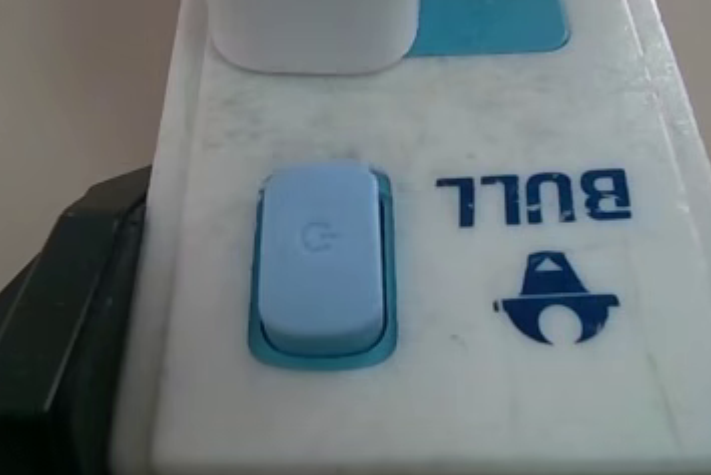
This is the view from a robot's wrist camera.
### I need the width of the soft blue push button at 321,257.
approx. 1.3 centimeters

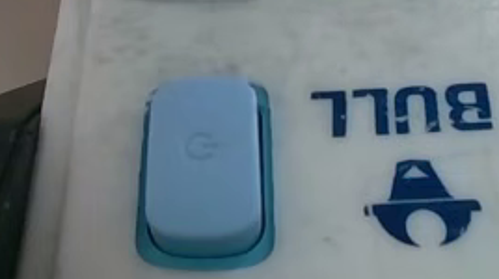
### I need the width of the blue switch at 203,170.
approx. 1.3 centimeters

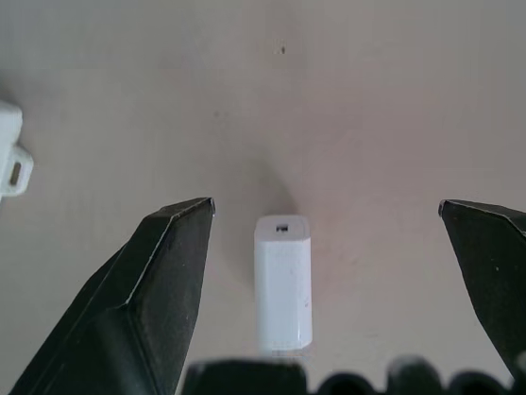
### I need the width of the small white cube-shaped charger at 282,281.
approx. 2.0 centimeters

